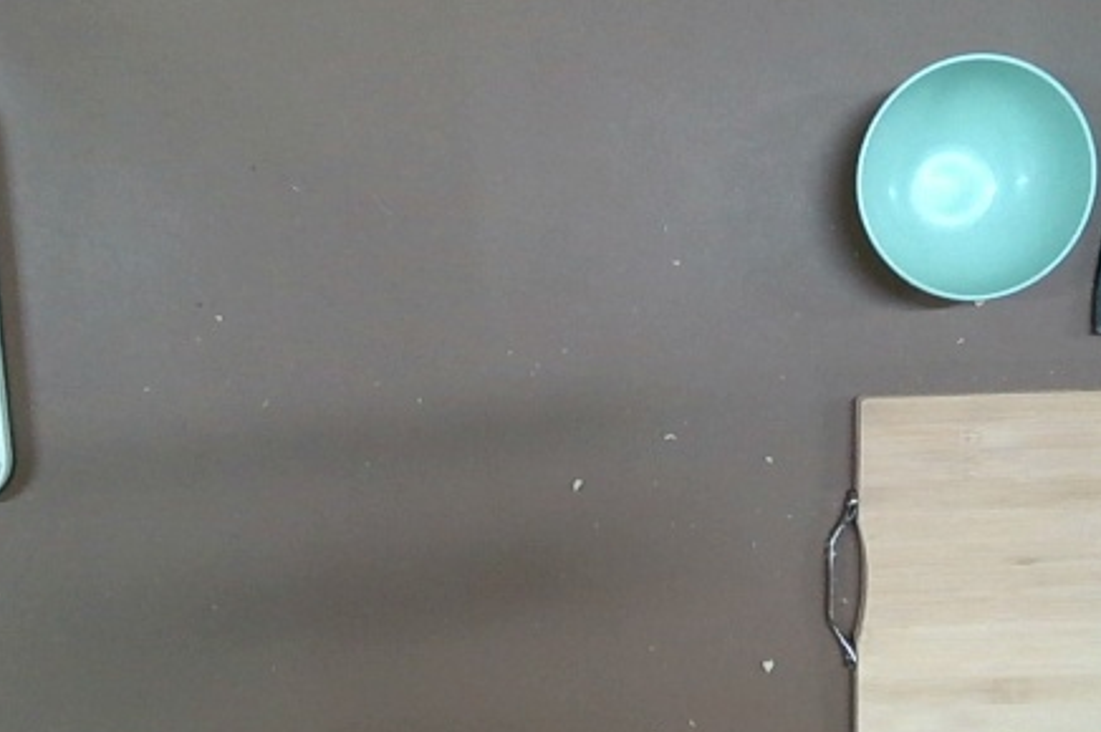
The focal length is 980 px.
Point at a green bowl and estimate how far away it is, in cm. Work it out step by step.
Location: (976, 183)
Edges: (888, 265), (1063, 90)
Span in pixels = sqrt((1063 - 888)^2 + (265 - 90)^2) = 247 px
Physical span ≈ 13.3 cm
Distance from the camera = focal length * physical span / span in pixels = 980 * 13.3 / 247 = 52.8 cm
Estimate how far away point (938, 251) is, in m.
0.579
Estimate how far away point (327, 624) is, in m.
0.641
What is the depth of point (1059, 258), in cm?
54.4
